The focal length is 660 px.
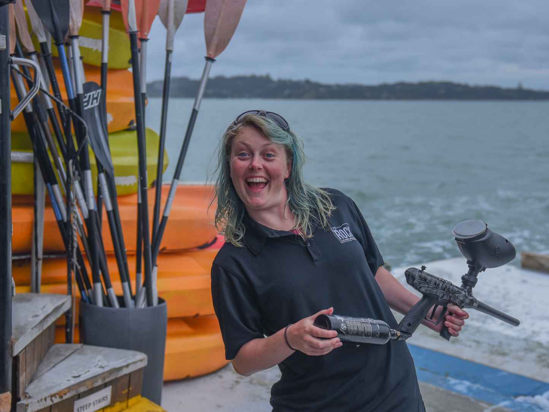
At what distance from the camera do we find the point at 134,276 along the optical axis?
10.5 ft

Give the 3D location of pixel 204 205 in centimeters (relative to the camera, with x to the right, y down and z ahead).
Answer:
(-38, 0, 362)

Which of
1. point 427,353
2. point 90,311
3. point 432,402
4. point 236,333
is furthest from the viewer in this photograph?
point 427,353

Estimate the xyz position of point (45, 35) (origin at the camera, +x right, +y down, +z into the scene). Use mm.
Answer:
(-926, -687, 2683)

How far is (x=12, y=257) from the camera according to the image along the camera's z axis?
3.00 metres

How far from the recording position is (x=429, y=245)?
13155 millimetres

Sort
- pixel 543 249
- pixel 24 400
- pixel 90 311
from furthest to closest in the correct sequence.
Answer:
pixel 543 249 > pixel 90 311 > pixel 24 400

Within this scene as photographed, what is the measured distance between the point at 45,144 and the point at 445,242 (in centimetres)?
1173

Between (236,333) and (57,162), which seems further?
(57,162)

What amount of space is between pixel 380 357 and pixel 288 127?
574 millimetres

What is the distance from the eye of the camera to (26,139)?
2.93 m

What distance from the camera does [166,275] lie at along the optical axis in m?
3.27

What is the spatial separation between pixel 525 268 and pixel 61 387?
4.66 m

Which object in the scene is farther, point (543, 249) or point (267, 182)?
point (543, 249)

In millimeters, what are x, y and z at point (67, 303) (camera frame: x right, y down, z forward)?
(-862, 405, 2771)

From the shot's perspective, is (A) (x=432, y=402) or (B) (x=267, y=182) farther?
(A) (x=432, y=402)

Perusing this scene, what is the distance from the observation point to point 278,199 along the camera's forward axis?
5.09 feet

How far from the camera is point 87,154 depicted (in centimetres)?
273

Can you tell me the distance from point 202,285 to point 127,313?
62 cm

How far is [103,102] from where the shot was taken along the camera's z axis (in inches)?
114

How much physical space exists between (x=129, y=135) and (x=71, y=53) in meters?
0.68

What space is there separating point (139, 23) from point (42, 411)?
5.16ft

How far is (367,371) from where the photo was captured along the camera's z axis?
1466mm
